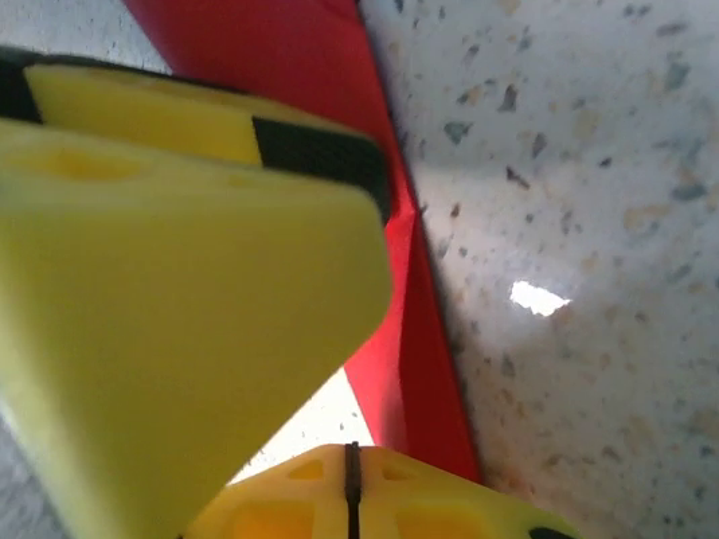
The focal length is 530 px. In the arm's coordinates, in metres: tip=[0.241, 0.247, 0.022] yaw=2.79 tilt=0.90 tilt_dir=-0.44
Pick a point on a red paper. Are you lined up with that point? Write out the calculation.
Red paper: at (261, 22)
Going straight down, the gripper lands at: (411, 439)
Gap right in the picture: about -0.042 m
Gap up in the picture: about 0.074 m
Picture right, in the arm's axes = (cos(yaw), sin(yaw)) = (cos(2.79), sin(2.79)) = (-0.939, 0.344)
Picture up, in the arm's axes = (-sin(yaw), cos(yaw)) = (-0.344, -0.939)
Move = gap right * picture right + gap up * picture up = -0.042 * (-0.939, 0.344) + 0.074 * (-0.344, -0.939) = (0.014, -0.084) m
Target = tip + move = (0.241, 0.247) + (0.014, -0.084) = (0.255, 0.163) m
Length of the move = sqrt(0.014^2 + (-0.084)^2) = 0.085 m
Lined up (within 0.02 m)? 0.085 >= 0.02, so no
